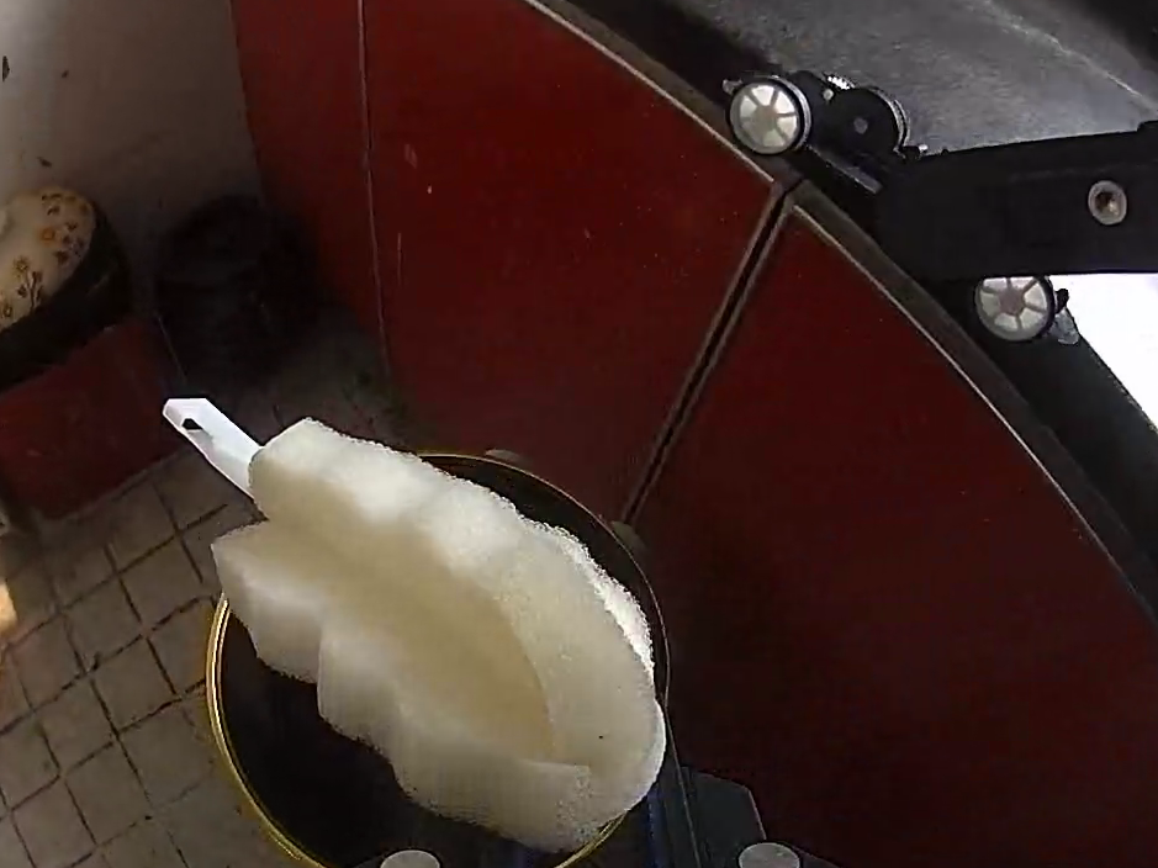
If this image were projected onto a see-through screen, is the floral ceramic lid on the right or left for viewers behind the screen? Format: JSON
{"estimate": "right"}

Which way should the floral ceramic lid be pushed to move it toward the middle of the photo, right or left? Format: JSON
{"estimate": "right"}

